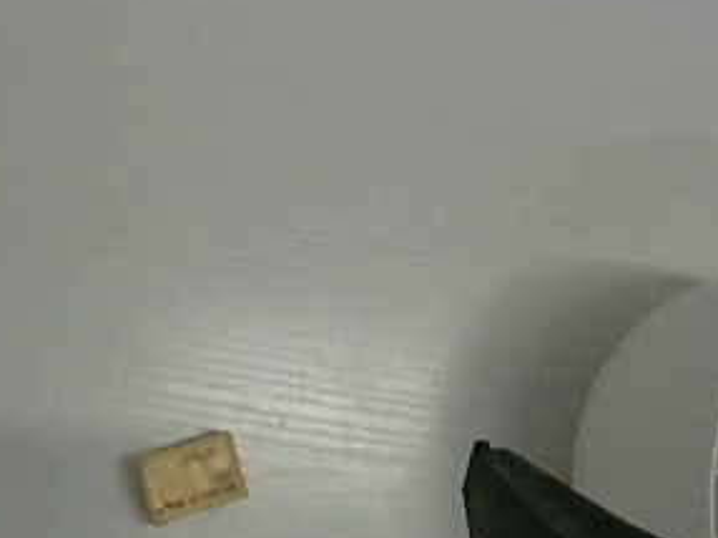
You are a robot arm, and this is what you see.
Question: Depth of point 89,398 from the viewer?
A: 54.9 inches
B: 5.8 inches
C: 25.9 inches
D: 12.2 inches
Answer: D: 12.2 inches

Question: Depth of point 310,197 from the viewer?
A: 9.3 inches
B: 6.4 inches
C: 13.5 inches
D: 19.6 inches
Answer: C: 13.5 inches

Question: Depth of point 249,66 from the viewer?
A: 55.4 inches
B: 13.5 inches
C: 27.3 inches
Answer: B: 13.5 inches

Question: Depth of point 239,66 from the viewer?
A: 26.2 inches
B: 13.4 inches
Answer: B: 13.4 inches

Question: Depth of point 274,172 from the viewer?
A: 6.5 inches
B: 13.4 inches
C: 27.8 inches
Answer: B: 13.4 inches

Question: Depth of point 400,310 from the viewer?
A: 22.9 inches
B: 38.2 inches
C: 8.2 inches
D: 13.7 inches
Answer: D: 13.7 inches

Question: please estimate depth for point 711,96
A: 8.0 inches
B: 4.0 inches
C: 15.8 inches
Answer: C: 15.8 inches

Question: Can you estimate how far point 274,172 is from point 89,398?
A: 3.9 inches
B: 6.5 inches
C: 10.6 inches
D: 2.4 inches
Answer: A: 3.9 inches

